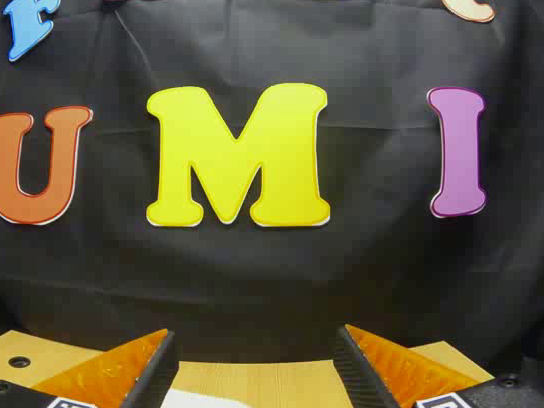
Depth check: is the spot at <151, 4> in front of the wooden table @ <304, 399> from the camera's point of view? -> no
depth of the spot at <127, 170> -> 0.596 m
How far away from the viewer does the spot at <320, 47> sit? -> 0.597 m
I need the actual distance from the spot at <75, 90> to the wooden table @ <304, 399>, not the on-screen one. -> 0.870 m
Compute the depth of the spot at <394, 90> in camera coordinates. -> 0.605 m
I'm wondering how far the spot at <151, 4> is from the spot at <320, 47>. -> 0.414 m
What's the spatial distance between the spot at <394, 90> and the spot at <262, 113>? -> 0.290 m
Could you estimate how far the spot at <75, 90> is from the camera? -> 0.580 m
